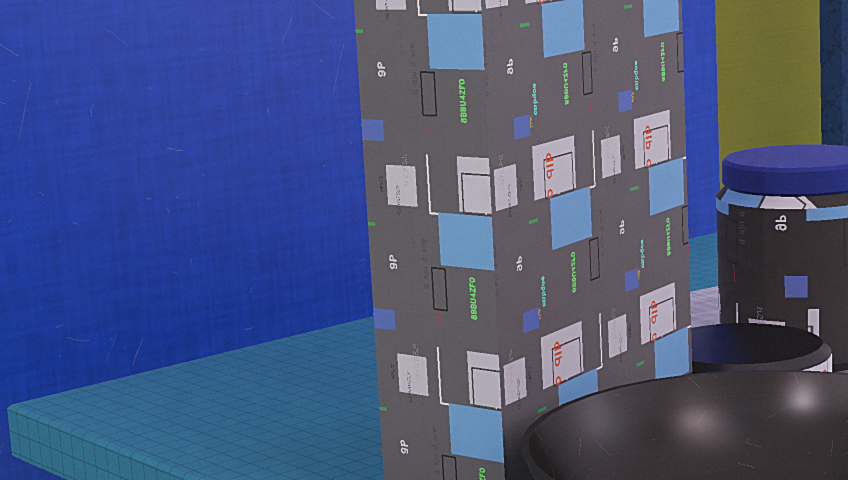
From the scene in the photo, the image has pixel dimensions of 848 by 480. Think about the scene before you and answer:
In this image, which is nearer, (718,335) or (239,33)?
(718,335)

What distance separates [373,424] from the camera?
90.6 cm

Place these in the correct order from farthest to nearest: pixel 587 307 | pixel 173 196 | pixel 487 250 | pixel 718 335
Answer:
pixel 173 196 > pixel 718 335 > pixel 587 307 > pixel 487 250

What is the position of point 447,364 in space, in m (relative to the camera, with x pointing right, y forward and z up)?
(0.009, 0.740, -0.050)

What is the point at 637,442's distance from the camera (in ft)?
2.49

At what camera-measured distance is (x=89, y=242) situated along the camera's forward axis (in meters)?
1.05

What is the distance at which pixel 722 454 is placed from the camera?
0.77 metres

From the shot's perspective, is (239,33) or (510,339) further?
(239,33)

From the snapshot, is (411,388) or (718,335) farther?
(718,335)

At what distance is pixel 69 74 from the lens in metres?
1.03

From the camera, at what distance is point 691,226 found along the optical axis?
1.37 meters

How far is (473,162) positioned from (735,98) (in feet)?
8.23

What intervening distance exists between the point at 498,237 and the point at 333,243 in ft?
1.47

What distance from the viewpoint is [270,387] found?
3.224 feet

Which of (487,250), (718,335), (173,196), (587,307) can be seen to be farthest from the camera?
(173,196)

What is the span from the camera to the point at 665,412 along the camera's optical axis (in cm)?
77.0

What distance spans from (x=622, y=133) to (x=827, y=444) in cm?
15.5

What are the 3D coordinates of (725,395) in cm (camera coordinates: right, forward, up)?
(12.6, 77.6, -6.5)

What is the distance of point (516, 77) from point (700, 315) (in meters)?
0.40

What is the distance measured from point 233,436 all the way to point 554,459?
229 millimetres

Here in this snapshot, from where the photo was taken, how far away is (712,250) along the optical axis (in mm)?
1260

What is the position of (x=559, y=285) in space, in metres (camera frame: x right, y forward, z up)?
(0.055, 0.755, -0.019)

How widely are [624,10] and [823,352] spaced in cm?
19.9
